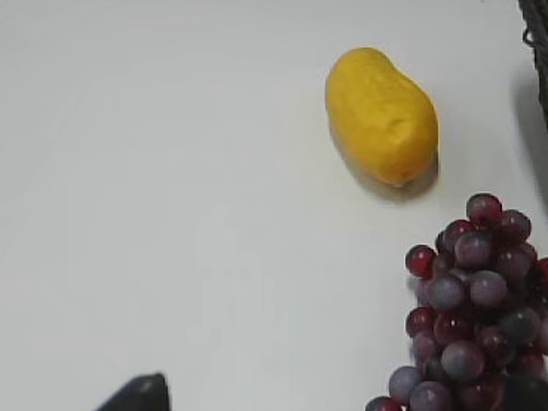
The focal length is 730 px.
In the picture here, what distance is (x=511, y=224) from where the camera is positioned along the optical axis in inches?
13.74

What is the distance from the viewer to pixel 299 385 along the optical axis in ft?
1.241

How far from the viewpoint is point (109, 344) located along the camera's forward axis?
0.406m

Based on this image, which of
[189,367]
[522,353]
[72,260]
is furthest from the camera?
[72,260]

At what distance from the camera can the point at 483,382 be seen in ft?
1.031

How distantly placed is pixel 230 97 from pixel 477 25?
0.685 feet

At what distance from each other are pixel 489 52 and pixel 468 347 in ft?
1.048

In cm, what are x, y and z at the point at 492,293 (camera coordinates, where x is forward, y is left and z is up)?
(32.8, -10.0, -4.0)

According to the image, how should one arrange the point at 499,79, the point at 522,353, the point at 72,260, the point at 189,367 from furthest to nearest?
1. the point at 499,79
2. the point at 72,260
3. the point at 189,367
4. the point at 522,353

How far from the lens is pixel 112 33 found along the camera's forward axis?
62.4cm

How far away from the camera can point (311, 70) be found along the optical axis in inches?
22.25

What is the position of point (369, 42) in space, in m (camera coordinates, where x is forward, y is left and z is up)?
(0.584, -0.076, 0.130)

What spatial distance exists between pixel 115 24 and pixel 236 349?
1.143 ft

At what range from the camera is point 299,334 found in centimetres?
40.0

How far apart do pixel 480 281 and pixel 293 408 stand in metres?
0.116

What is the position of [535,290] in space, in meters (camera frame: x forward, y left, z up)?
(0.349, -0.128, -0.041)

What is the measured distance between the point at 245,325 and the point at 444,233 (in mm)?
122

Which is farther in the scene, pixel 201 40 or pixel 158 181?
pixel 201 40

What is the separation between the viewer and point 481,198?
36.3 centimetres

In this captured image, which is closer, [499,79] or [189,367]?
[189,367]

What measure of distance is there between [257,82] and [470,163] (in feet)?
0.579

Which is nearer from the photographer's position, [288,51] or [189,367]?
[189,367]

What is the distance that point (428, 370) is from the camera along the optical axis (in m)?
0.328
